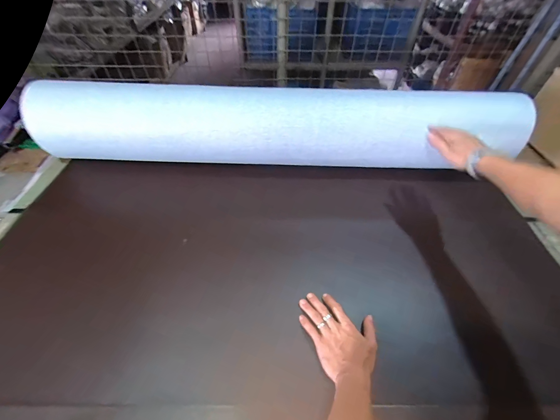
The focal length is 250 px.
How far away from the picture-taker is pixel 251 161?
2.603 ft

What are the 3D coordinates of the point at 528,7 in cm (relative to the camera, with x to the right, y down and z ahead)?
(175.4, -143.4, 179.2)

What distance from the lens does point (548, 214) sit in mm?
377

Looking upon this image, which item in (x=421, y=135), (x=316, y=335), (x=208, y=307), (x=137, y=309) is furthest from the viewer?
(x=421, y=135)

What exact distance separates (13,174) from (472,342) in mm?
1364

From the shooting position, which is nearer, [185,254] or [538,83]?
[185,254]

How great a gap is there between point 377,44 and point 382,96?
0.584 metres

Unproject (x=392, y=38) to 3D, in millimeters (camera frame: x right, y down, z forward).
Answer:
(472, -719, 1060)

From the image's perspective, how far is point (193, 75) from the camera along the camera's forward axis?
1.144 metres

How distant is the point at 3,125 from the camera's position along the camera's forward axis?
0.897 meters

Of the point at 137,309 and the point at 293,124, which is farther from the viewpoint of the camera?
the point at 293,124

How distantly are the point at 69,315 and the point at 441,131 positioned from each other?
90.5 centimetres

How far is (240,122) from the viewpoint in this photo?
699mm

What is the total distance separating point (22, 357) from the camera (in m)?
0.469

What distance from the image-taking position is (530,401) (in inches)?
18.08

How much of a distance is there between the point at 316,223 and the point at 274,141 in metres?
0.257

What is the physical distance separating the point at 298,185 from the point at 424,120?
1.334 feet

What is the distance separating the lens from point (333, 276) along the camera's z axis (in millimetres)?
678

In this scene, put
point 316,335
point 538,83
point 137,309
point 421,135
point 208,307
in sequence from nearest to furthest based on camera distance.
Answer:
point 316,335, point 137,309, point 208,307, point 421,135, point 538,83

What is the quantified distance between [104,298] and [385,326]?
2.174 ft

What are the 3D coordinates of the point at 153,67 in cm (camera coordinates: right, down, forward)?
(-53.6, -60.2, 107.4)

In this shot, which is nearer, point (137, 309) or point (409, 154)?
point (137, 309)

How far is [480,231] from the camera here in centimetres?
71.0
